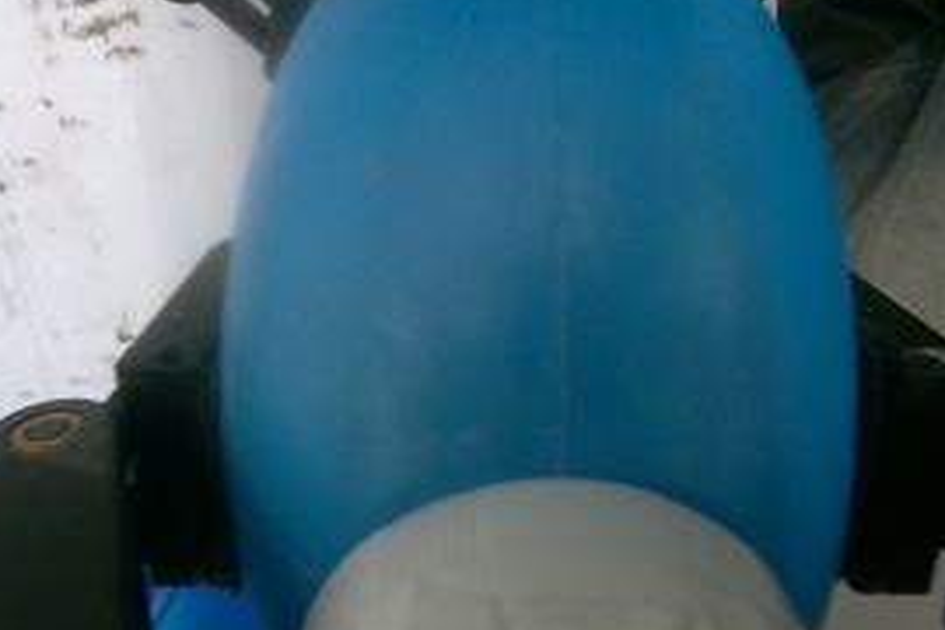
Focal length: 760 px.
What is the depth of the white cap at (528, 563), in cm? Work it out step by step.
Actual size ≈ 3.2 cm
Endpoints: (341, 563), (761, 563)
Apparent size = 761 − 341 = 420 px
Depth = focal length × actual size / apparent size = 760 × 3.2 / 420 = 5.8 cm
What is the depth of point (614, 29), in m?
0.072
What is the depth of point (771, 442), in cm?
6.6
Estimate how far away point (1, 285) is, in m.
0.313
